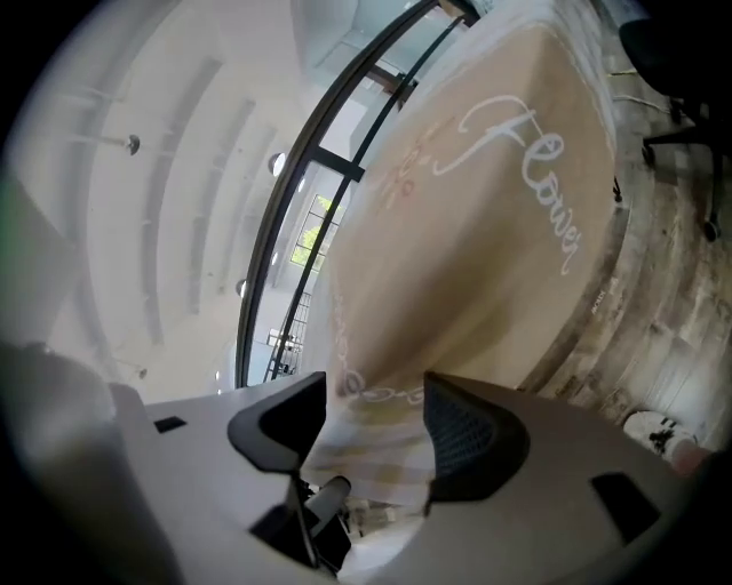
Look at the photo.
Q: I'd like the distance from the camera to point column 302, row 133. Answer in centimeters. No need to be exact.
A: About 45 centimeters.
Q: Check: point column 431, row 209 nearer than 4 centimeters to camera? Reply YES or NO.
A: NO.
Q: Find out if point column 256, row 269 is farther than 89 centimeters from the camera
Reply YES or NO.
A: NO.
Q: Work out how far point column 216, row 257 is from the camera's viewpoint. Answer in centimeters. No need to be exact.
A: About 345 centimeters.
